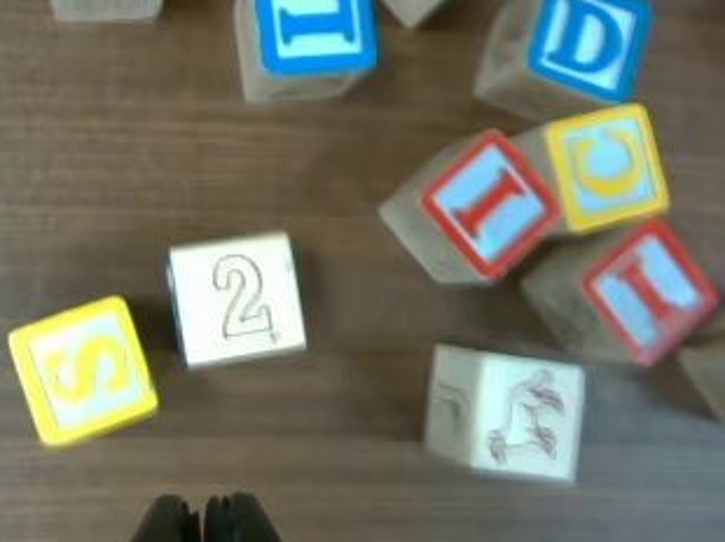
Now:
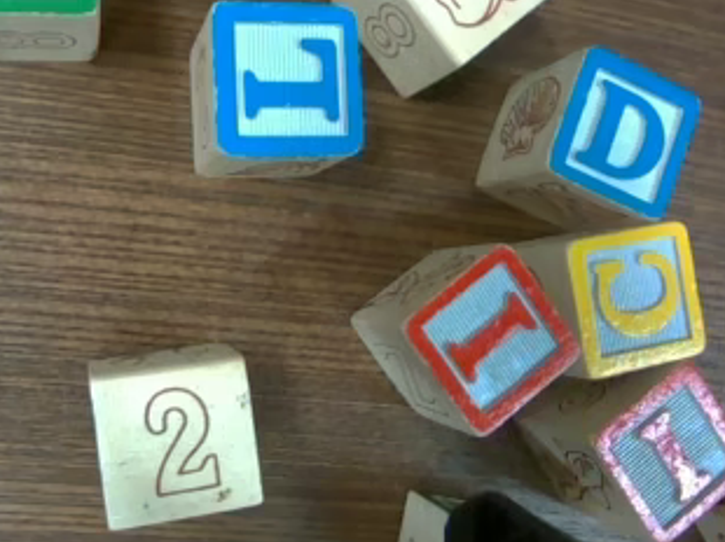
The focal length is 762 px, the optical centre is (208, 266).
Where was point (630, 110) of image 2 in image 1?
[591, 18]
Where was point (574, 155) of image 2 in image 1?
[546, 56]
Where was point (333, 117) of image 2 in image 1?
[350, 39]
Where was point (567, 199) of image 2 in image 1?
[545, 96]
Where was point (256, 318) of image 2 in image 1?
[301, 213]
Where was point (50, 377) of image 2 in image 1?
[141, 267]
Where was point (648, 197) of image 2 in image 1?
[611, 86]
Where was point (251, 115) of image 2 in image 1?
[286, 42]
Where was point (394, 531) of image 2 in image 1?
[424, 380]
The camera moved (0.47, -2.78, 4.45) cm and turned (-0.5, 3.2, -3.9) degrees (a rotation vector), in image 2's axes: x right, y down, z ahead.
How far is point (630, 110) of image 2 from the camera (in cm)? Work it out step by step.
Same point in image 1: (591, 18)
Lens distortion: small
Corrected for the turn = (591, 18) rotated by (0.5, -3.2, 3.9) degrees = (556, 42)
Parallax in x = 556 - 630 = -74 px
Pixels from centre = 556 - 208 = 348 px
Depth = (focal length * move right - pixels from centre * move ahead) / parallax = (762 * 0.47 - 348 * 4.45) / (-74) = (358.14 - 1548.6) / (-74) = -1190.46 / (-74) = 16.1 cm
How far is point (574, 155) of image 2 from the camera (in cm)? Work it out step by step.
Same point in image 1: (546, 56)
Lens distortion: small
Corrected for the turn = (546, 56) rotated by (0.5, -3.2, 3.9) degrees = (510, 75)
Parallax in y = 75 - 155 = -80 px
Pixels from centre = 75 - 266 = -191 px
Depth = (focal length * move down - pixels from centre * move ahead) / parallax = (762 * (-2.78) - (-191) * 4.45) / (-80) = (-2118.36 - (-849.95)) / (-80) = -1268.41 / (-80) = 15.9 cm
